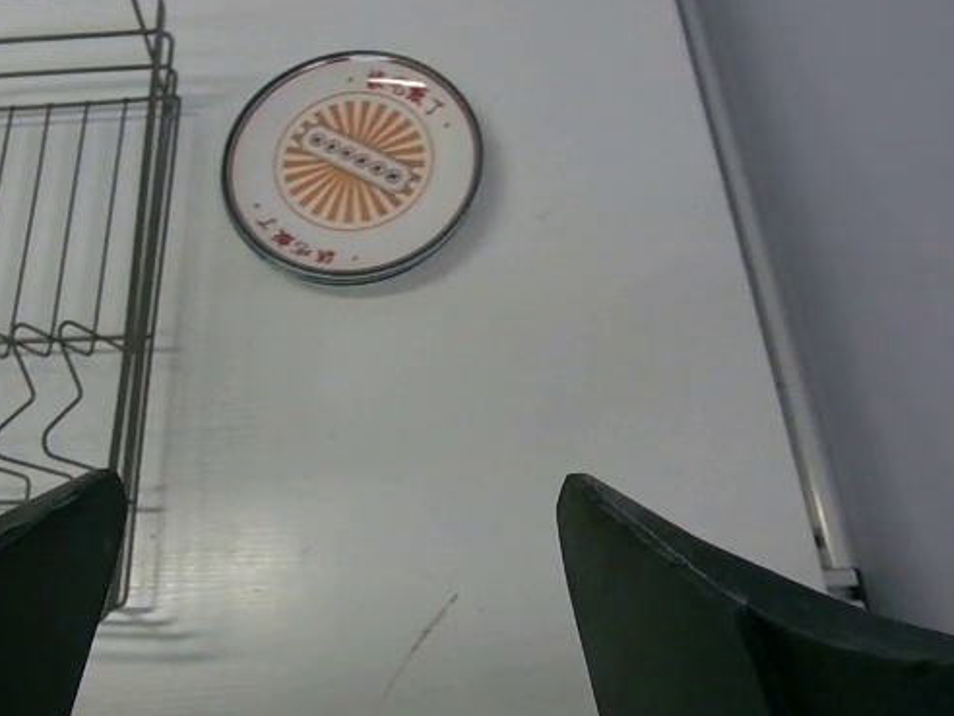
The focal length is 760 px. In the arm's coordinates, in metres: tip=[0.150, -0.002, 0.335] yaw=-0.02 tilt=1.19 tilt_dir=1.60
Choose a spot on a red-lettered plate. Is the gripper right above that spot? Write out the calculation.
Red-lettered plate: at (355, 154)
Going straight down, the gripper lands at: (420, 594)
Error right in the image: about -0.041 m
Error up in the image: about 0.303 m
Image right, in the arm's axes = (cos(yaw), sin(yaw)) = (cos(-0.02), sin(-0.02)) = (1.000, -0.020)
Image up, in the arm's axes = (-sin(yaw), cos(yaw)) = (0.020, 1.000)
Move = error right * image right + error up * image up = -0.041 * (1.000, -0.020) + 0.303 * (0.020, 1.000) = (-0.035, 0.304) m
Goal = tip + move = (0.150, -0.002) + (-0.035, 0.304) = (0.115, 0.302) m
Distance to move = sqrt((-0.035)^2 + 0.304^2) = 0.306 m
Lined up (within 0.02 m)? 0.306 >= 0.02, so no
